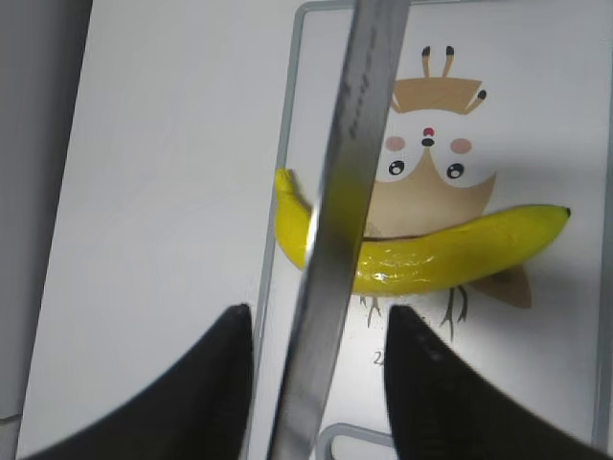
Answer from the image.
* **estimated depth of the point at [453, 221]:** 303 millimetres
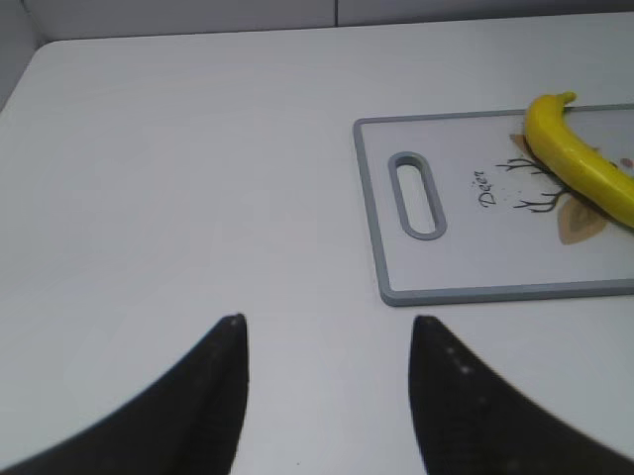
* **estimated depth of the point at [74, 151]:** 506 millimetres
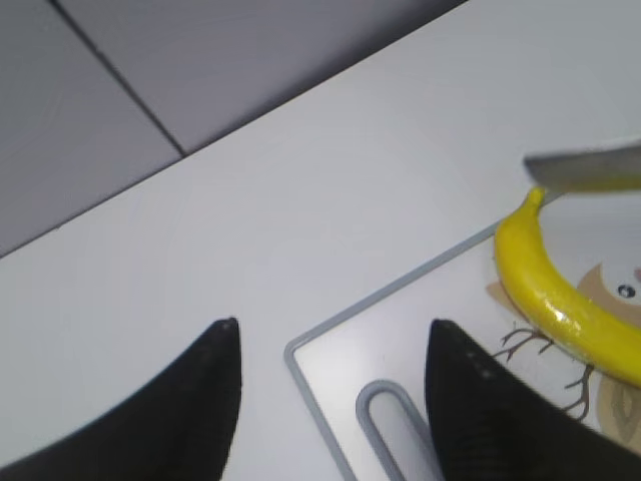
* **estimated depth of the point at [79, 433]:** 73 millimetres
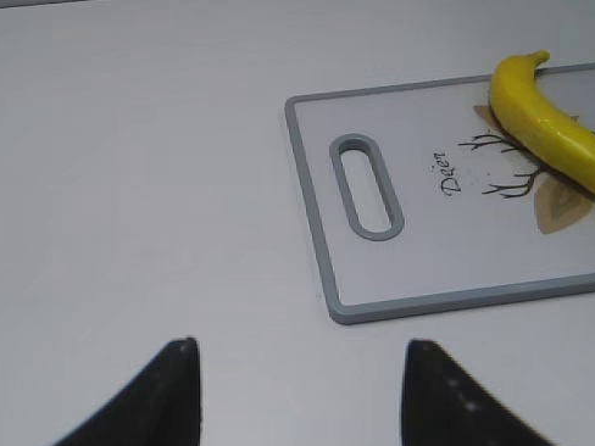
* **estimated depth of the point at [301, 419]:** 345 millimetres
